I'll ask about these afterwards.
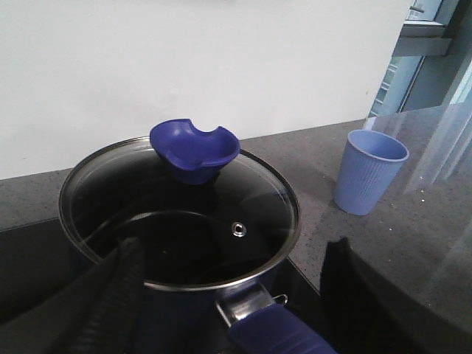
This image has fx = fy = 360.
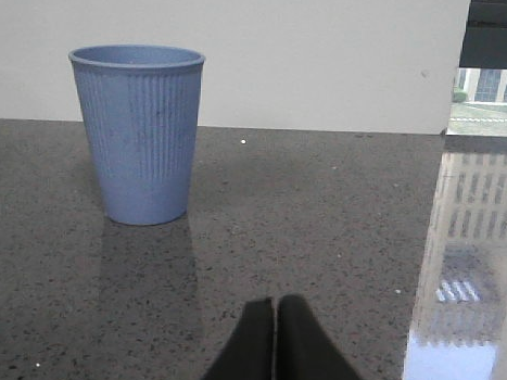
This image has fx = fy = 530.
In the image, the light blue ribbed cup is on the left.
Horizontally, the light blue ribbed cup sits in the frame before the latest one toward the right.
